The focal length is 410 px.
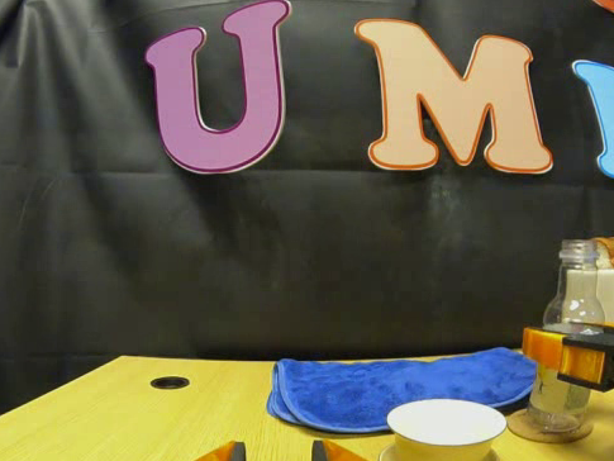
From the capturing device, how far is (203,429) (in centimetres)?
33.2

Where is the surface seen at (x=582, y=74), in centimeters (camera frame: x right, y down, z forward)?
(58.9, -39.5, 65.6)

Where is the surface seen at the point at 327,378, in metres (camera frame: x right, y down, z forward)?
(0.024, 0.184, 0.420)

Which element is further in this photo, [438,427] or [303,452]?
[303,452]

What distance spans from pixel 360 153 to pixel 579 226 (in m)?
0.427

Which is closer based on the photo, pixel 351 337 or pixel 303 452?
pixel 303 452

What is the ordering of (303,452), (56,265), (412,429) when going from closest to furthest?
1. (412,429)
2. (303,452)
3. (56,265)

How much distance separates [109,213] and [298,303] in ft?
1.151

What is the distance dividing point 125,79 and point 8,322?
52.4 cm

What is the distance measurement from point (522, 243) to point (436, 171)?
201mm

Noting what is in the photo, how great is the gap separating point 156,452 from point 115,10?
0.867 metres

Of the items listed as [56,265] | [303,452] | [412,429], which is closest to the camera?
[412,429]

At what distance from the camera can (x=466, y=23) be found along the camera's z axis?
0.660m

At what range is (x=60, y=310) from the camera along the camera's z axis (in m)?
0.579

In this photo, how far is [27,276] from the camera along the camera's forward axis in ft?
1.828

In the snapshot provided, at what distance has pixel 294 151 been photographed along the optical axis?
623 millimetres

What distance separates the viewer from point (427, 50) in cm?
64.3

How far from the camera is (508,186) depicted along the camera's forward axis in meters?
0.624

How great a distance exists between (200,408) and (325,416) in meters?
0.147

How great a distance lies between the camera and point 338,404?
0.360m

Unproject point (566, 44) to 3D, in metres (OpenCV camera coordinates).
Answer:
(0.570, -0.476, 0.664)

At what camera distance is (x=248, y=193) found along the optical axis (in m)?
0.617
